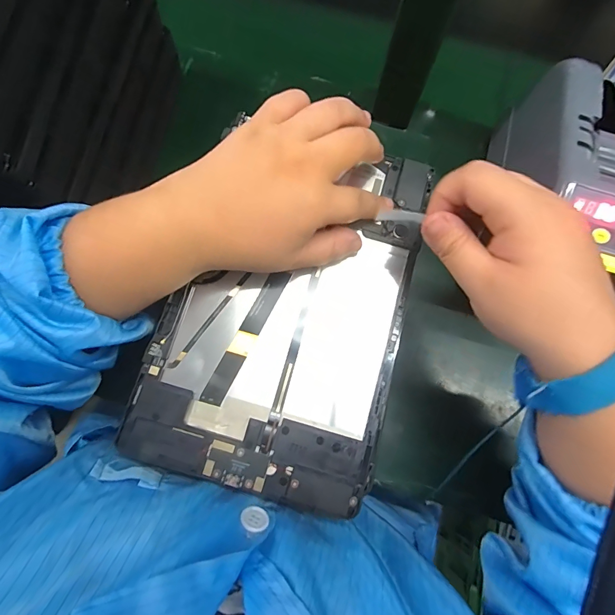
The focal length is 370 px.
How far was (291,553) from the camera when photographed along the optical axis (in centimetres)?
22.7

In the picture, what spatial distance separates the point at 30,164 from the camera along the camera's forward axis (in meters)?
0.228

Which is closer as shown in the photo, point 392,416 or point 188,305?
point 188,305

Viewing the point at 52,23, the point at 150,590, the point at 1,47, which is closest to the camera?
the point at 150,590

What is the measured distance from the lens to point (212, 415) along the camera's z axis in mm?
224

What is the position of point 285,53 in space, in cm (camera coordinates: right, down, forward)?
(-4.1, -47.7, 69.3)

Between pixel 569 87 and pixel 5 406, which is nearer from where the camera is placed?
pixel 5 406

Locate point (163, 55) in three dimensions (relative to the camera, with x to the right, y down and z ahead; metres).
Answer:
(-0.141, -0.247, 0.362)

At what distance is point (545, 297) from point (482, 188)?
59 mm

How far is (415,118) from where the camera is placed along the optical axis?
41.0cm

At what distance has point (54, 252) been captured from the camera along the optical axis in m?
0.196

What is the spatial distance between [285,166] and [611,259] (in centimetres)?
21.2

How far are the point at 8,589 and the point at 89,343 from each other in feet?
0.354

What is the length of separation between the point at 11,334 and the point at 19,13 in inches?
7.31

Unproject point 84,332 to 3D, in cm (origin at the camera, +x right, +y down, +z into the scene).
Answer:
(-11.9, 1.3, 19.8)

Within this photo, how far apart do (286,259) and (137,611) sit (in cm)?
18.2

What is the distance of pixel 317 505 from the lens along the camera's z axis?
0.212 metres

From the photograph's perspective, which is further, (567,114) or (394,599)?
(567,114)

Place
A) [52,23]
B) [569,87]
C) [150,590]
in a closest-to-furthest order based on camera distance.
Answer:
1. [150,590]
2. [52,23]
3. [569,87]

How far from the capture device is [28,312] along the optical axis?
195 millimetres

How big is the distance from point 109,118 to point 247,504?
1.043 feet

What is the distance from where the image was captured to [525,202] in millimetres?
168

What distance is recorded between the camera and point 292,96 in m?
0.215
